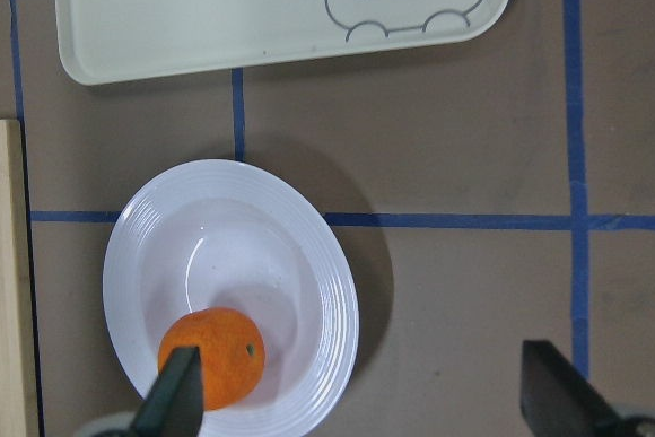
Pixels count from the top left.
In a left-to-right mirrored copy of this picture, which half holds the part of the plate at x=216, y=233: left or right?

right

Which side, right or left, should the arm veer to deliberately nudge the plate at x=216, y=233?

left

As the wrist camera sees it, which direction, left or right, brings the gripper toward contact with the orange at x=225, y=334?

left

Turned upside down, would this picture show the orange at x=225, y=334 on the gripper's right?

yes

